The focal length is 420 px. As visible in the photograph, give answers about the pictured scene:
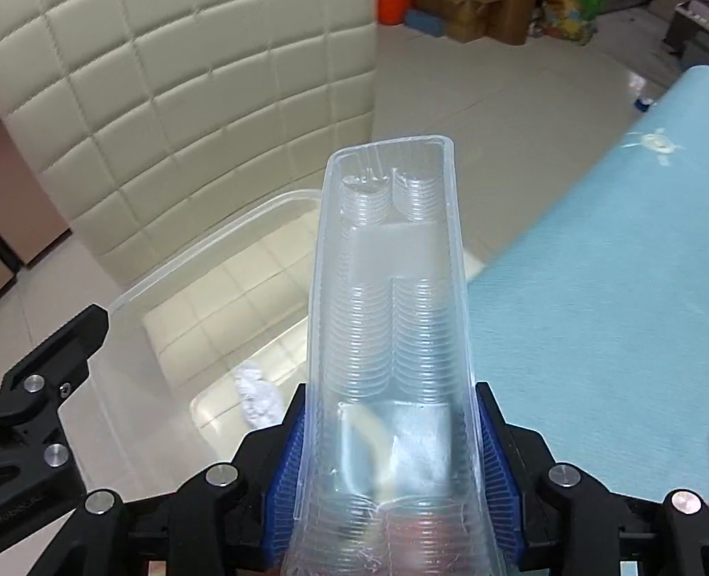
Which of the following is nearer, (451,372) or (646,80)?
(451,372)

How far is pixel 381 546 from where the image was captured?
4.02 inches

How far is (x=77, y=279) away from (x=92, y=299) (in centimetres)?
12.0

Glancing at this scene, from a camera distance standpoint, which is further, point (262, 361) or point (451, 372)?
point (262, 361)

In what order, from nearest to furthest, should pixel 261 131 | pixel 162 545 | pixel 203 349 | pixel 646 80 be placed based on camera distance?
pixel 162 545 → pixel 261 131 → pixel 203 349 → pixel 646 80

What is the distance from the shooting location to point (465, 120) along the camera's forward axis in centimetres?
141.3

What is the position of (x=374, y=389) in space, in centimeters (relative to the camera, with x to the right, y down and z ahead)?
(0.6, 3.2, 13.1)

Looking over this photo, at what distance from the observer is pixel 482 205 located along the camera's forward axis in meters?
1.19

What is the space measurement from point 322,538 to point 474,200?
120.1 cm

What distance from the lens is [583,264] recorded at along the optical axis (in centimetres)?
15.6

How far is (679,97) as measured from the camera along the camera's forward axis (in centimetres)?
25.2

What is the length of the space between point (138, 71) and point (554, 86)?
1819 mm

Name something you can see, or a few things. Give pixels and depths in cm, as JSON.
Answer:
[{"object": "tray", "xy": [394, 336], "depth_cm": 14.1}]

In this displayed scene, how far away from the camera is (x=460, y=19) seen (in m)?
1.68

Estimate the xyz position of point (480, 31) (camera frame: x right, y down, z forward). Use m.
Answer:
(0.610, -1.314, 1.784)

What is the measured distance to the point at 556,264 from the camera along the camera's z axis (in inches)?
6.20

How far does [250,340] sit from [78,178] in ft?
0.87

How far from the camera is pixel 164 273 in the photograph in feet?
1.11
